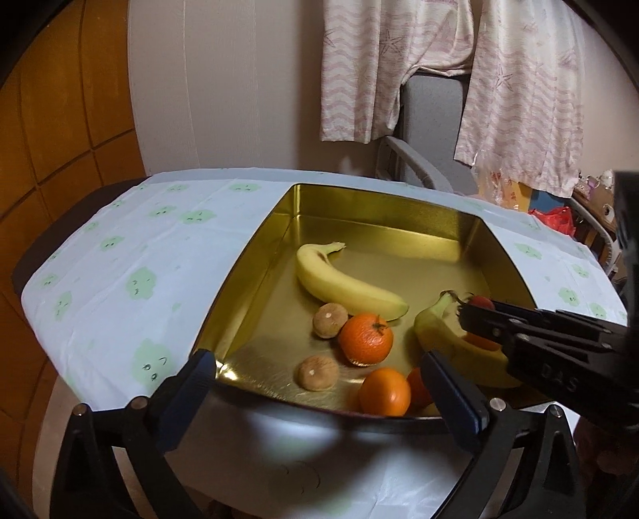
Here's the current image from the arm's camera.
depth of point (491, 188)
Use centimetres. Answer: 63
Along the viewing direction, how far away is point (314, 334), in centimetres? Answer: 21
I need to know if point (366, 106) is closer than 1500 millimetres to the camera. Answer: Yes.
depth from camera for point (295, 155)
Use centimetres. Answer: 118
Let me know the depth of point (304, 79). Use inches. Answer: 35
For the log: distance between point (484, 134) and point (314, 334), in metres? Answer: 1.11
